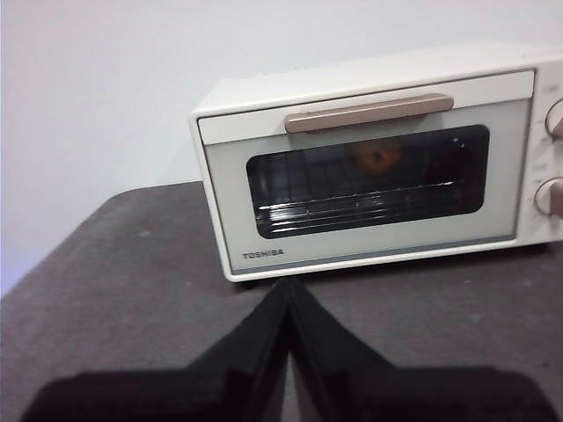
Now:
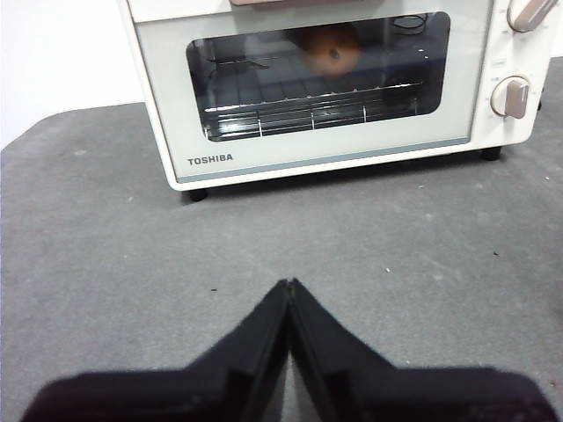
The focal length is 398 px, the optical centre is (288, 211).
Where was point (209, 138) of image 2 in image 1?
[263, 235]
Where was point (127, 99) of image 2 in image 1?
[188, 177]
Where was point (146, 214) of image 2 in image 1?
[202, 301]
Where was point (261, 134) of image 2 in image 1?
[310, 230]
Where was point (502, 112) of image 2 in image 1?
[547, 212]
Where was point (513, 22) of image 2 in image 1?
[551, 131]
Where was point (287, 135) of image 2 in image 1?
[335, 232]
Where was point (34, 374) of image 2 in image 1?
out of view
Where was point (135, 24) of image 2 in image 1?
[204, 145]
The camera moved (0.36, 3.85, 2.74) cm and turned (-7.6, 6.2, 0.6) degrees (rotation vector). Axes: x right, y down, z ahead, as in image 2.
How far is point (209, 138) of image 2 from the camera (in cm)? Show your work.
Same point in image 1: (263, 235)
Lens distortion: small
Without the rotation = (263, 235) rotated by (7.6, -6.2, -0.6) degrees = (219, 183)
Shift in y = 183 - 138 = 45 px
Pixels from centre = 183 - 211 = -28 px
Depth = (focal length × move down - pixels from centre × move ahead) / shift = (398 × 3.85 - (-28) × 2.74) / 45 = (1532.3 - (-76.72)) / 45 = 1609.02 / 45 = 35.8 cm
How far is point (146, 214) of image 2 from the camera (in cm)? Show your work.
Same point in image 1: (202, 301)
Lens distortion: small
Without the rotation = (202, 301) rotated by (7.6, -6.2, -0.6) degrees = (159, 250)
Shift in y = 250 - 214 = 36 px
Pixels from centre = 250 - 211 = 39 px
Depth = (focal length × move down - pixels from centre × move ahead) / shift = (398 × 3.85 - 39 × 2.74) / 36 = (1532.3 - 106.86) / 36 = 1425.44 / 36 = 39.6 cm
